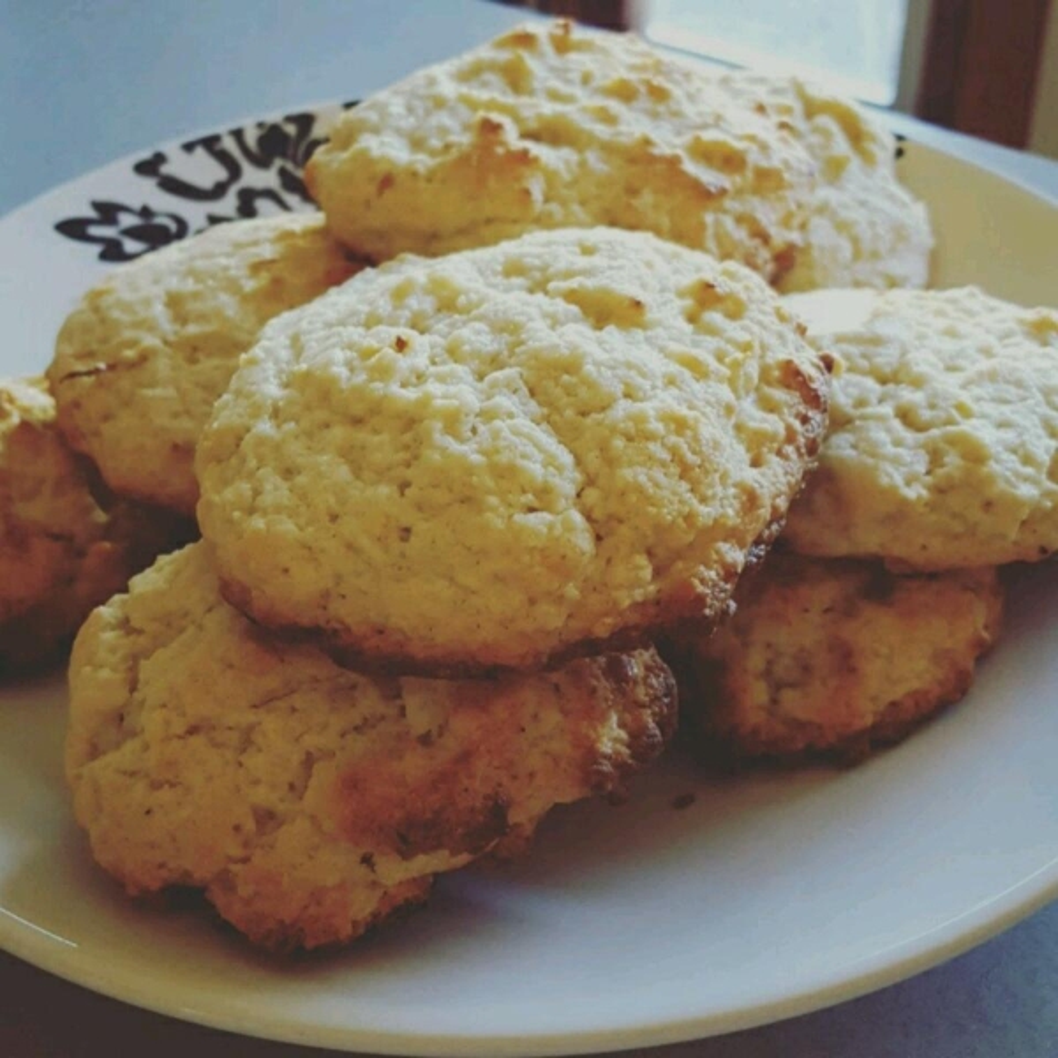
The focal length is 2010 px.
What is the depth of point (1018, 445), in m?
0.247
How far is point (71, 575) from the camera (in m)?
0.269
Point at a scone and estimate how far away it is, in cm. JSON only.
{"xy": [510, 452], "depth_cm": 22.6}
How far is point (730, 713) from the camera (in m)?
0.250
